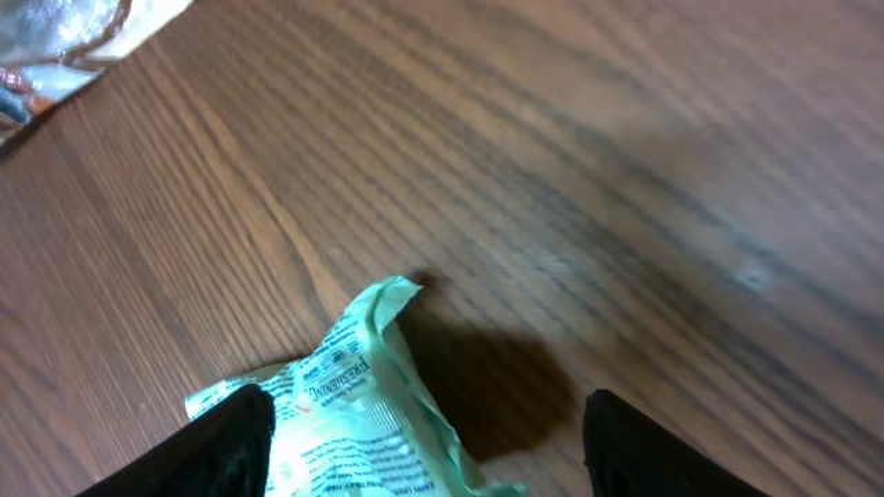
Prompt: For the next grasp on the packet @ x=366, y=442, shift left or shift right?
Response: Left!

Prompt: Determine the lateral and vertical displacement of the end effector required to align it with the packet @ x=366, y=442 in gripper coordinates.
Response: It's 0.019 m left and 0.025 m down in the gripper's frame.

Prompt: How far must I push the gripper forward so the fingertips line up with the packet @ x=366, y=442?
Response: 0.014 m more.

